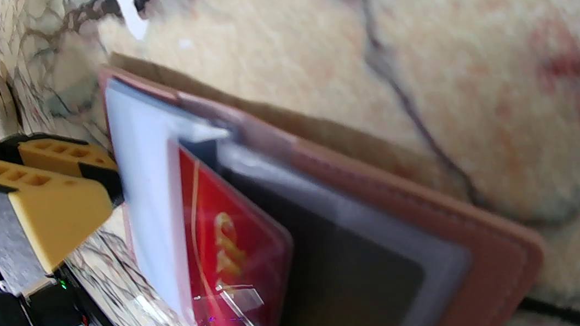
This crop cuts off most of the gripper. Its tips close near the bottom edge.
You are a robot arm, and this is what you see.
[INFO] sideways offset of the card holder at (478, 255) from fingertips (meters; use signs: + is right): 0.039
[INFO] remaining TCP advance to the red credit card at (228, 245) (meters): 0.007
